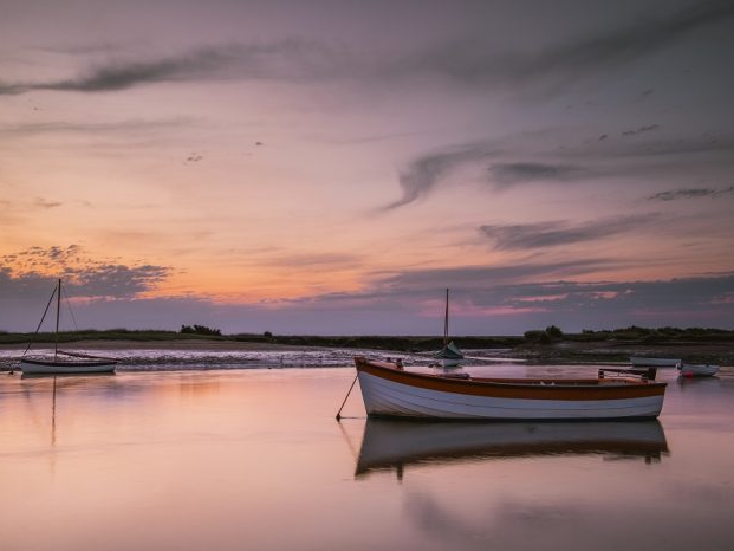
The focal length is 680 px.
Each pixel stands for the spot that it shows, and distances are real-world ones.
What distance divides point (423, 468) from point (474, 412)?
21.2 feet

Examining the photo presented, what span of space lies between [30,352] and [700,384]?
47.0 m

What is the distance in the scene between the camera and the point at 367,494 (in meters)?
12.0

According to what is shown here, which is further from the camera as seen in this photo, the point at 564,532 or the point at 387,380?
the point at 387,380

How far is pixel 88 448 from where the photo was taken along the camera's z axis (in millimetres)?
16040

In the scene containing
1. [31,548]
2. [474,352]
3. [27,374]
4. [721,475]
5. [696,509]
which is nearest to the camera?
[31,548]

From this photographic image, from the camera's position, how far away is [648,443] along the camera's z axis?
58.4ft

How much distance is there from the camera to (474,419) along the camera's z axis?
2037 centimetres

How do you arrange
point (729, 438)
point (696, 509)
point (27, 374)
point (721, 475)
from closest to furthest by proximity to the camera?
point (696, 509) < point (721, 475) < point (729, 438) < point (27, 374)

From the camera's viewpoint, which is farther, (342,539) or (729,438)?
(729,438)

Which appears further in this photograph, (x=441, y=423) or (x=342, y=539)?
(x=441, y=423)

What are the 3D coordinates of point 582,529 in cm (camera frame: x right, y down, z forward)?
(311, 368, 996)

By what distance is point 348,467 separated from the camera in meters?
14.3

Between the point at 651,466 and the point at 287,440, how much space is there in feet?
28.1

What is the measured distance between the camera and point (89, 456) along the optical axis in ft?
49.4

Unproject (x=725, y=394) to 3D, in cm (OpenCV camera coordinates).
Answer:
(1581, 525, 3053)

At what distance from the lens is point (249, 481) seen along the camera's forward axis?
12.9 metres

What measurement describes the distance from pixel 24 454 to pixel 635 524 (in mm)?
12819

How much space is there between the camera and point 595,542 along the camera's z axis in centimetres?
935

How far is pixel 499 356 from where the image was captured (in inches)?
2731

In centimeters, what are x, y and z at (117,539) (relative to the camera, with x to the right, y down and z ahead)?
(-342, 362, 927)

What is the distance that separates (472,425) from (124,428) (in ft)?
32.7

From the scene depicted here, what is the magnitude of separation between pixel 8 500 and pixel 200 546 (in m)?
4.42
